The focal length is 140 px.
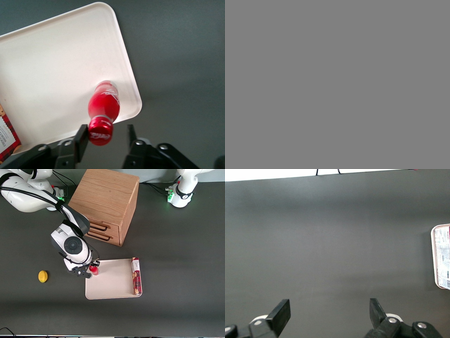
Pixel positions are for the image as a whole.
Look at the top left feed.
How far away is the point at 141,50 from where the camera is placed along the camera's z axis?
0.946 feet

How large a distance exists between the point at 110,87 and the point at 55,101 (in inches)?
5.53

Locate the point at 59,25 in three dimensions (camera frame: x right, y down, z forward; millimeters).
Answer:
(-111, -120, 272)

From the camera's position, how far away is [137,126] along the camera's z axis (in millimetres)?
320

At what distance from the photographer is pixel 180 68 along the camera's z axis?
0.980 ft

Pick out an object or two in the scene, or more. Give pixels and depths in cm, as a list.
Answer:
- bottle [104,104]: 17.4 cm
- tray [52,63]: 28.6 cm

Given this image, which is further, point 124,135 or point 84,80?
point 124,135

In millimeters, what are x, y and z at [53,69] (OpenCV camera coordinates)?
(-129, -32, 288)

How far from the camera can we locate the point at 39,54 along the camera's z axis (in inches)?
11.08

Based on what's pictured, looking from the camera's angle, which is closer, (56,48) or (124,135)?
(56,48)

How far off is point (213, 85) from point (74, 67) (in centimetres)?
31.5

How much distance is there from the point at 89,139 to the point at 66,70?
188 millimetres

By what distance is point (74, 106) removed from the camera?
11.99 inches

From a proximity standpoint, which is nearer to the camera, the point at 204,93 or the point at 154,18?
the point at 154,18

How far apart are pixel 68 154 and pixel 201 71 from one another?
1.047 feet

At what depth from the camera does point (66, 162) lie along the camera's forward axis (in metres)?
0.078

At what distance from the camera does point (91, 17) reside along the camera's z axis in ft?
0.889

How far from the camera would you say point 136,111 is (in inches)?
12.24
